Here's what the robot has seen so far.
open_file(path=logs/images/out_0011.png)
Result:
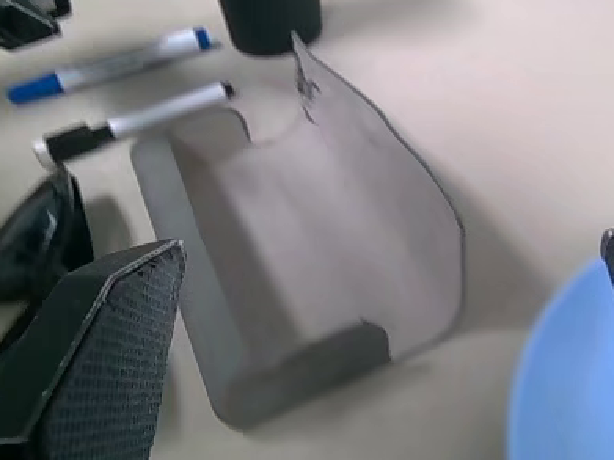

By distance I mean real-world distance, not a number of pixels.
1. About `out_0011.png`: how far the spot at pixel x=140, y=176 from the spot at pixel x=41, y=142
0.084 metres
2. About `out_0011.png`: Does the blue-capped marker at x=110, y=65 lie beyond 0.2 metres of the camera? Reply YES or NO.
YES
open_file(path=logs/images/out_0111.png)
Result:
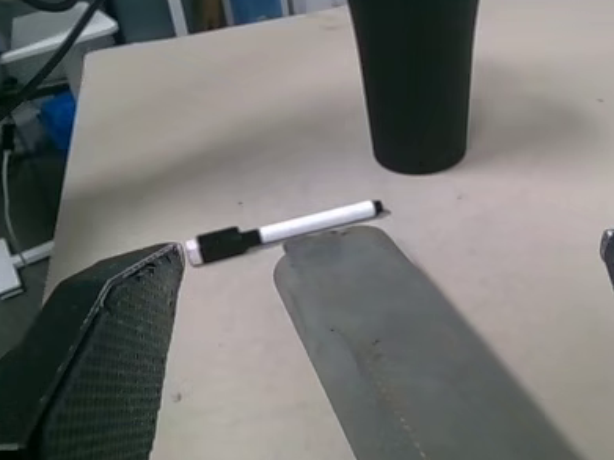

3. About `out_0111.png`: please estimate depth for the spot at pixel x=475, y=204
0.348 metres
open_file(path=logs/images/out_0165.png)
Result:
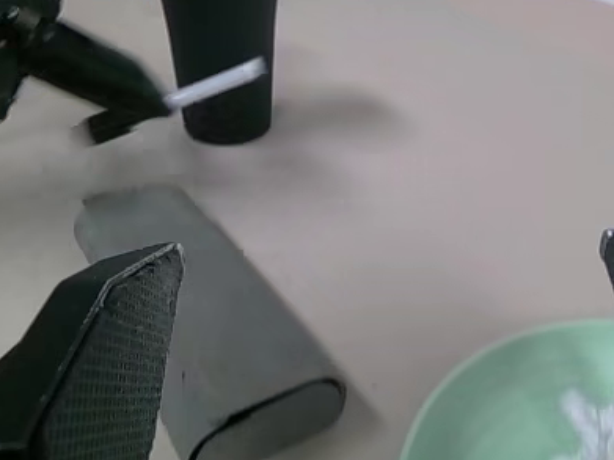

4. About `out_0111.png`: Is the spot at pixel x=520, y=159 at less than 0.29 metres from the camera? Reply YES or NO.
NO
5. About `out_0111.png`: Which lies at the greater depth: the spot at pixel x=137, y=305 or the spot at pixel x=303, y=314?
The spot at pixel x=303, y=314
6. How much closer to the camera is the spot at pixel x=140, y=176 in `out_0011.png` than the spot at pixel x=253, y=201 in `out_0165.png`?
0.063 metres
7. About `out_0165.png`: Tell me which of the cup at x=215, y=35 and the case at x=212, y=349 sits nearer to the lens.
The case
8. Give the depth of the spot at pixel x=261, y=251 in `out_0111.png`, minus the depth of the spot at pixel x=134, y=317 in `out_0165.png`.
0.260 metres
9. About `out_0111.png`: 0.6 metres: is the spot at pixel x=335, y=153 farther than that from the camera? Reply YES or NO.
NO
